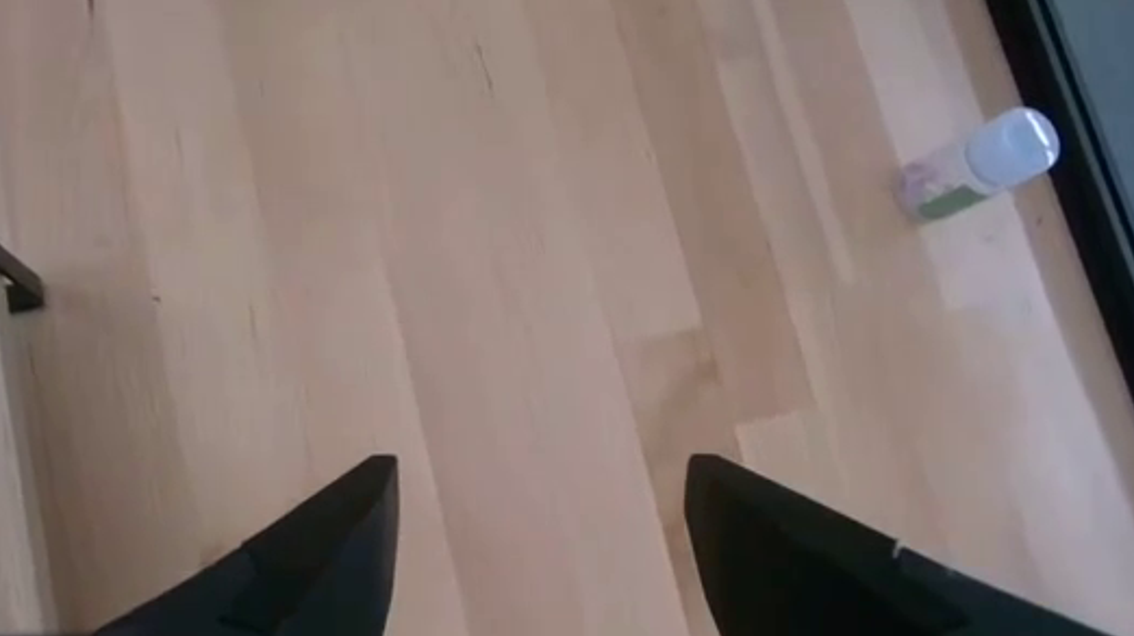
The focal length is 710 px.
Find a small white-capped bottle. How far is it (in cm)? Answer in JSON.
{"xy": [1004, 157], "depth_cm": 31.9}
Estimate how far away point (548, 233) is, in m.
0.326
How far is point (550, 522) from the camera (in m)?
0.301
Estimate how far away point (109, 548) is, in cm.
26.3
